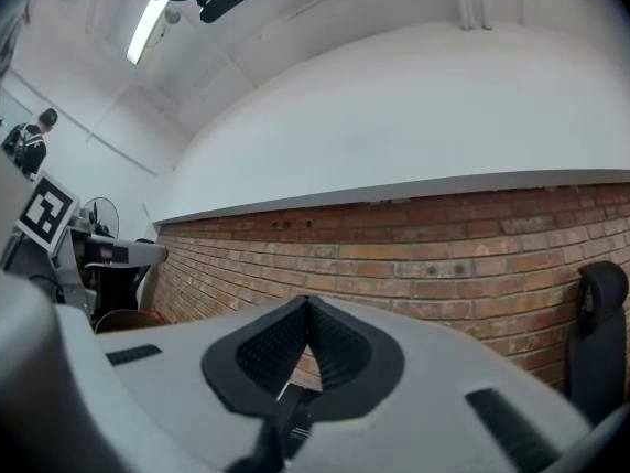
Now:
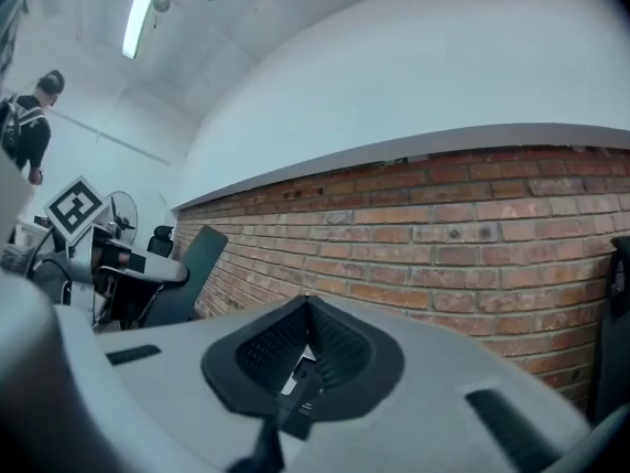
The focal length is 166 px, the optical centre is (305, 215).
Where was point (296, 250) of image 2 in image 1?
[283, 280]
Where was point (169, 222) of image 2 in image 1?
[149, 235]
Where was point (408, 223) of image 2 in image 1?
[389, 259]
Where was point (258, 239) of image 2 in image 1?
[244, 266]
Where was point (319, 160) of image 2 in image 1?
[311, 197]
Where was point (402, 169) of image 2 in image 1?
[386, 209]
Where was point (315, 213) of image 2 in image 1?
[303, 245]
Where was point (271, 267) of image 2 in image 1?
[256, 295]
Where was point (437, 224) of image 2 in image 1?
[416, 261]
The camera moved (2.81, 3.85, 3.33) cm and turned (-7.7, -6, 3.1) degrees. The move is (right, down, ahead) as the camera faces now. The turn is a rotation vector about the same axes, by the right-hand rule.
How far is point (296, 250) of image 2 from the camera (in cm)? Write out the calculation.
Same point in image 1: (283, 280)
Lens distortion: small
Without the rotation = (283, 280) rotated by (7.7, 6, -3.1) degrees = (304, 256)
Parallax in x = 304 - 296 = 8 px, too small to triangulate
Estimated depth ≈ 66.0 cm
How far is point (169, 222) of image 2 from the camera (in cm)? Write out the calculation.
Same point in image 1: (149, 235)
Lens distortion: too large to triangulate
Estimated depth ≈ 222.3 cm
